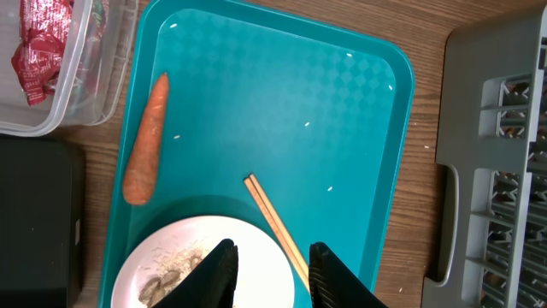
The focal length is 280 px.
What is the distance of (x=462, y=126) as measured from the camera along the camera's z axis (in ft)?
1.044

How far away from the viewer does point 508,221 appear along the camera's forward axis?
0.274 meters

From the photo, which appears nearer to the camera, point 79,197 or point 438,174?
point 79,197

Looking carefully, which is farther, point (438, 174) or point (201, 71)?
point (438, 174)

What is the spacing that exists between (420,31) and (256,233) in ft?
1.005

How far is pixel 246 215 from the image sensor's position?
30.6cm

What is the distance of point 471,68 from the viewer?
0.308 meters

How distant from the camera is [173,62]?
0.904ft

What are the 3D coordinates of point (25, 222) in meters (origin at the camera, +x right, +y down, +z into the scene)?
(-0.238, 0.065, 0.262)

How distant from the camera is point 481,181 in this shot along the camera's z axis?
0.980ft

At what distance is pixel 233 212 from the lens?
30.3 cm

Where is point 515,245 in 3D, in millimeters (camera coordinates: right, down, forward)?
(232, 87, 264)

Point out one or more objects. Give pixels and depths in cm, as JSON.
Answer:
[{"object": "wrapper", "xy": [38, 43], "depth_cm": 22.0}, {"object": "dish", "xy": [171, 265], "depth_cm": 28.6}, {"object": "teal tray", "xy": [255, 102], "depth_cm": 29.6}]

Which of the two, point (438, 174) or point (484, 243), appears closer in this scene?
point (484, 243)

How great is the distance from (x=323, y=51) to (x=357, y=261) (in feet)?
0.830

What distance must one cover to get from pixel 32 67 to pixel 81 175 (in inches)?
4.02

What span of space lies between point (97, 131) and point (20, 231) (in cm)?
11.8

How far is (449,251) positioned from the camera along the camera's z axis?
1.095ft
